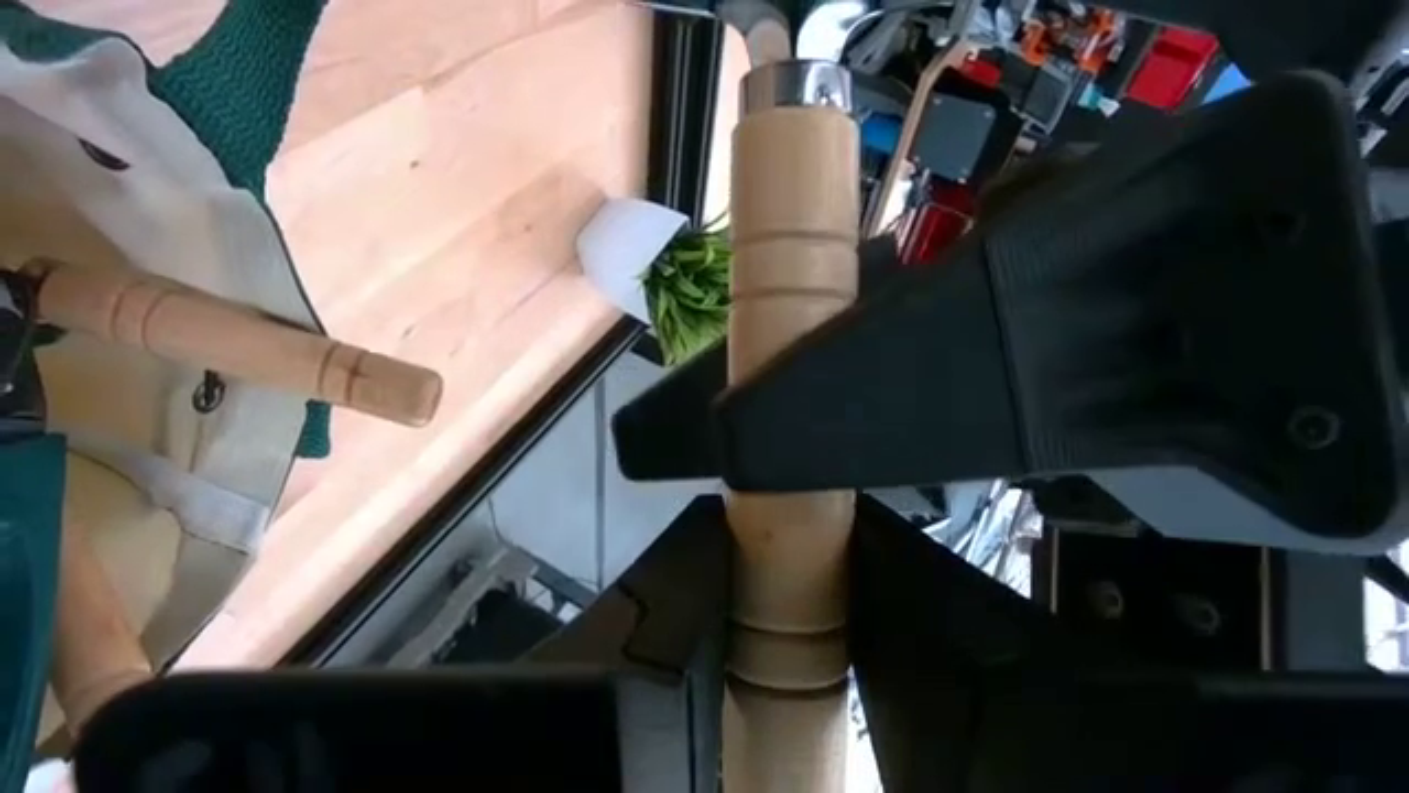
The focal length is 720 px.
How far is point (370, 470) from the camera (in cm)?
45.2
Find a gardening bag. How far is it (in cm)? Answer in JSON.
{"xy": [139, 144], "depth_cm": 13.6}
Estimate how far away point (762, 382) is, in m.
0.083
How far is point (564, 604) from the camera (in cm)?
281.4
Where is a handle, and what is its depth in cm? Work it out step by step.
Location: (115, 305)
Edges: (221, 370), (240, 306)
Span in the image = √((240 - 221)² + (370 - 306)²) = 67 px
True span ≈ 1.7 cm
Depth = focal length · true span / span in the image = 720 · 1.7 / 67 = 18.3 cm
